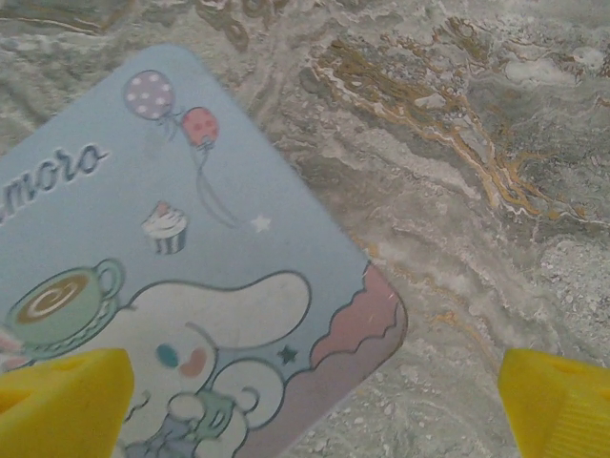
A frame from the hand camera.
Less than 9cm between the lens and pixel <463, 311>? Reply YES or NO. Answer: NO
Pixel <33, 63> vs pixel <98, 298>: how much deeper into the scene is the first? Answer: 8cm.
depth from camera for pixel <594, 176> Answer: I'd estimate 20cm.
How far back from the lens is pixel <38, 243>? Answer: Depth: 12cm.
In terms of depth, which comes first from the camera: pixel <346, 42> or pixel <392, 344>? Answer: Pixel <392, 344>, I think.
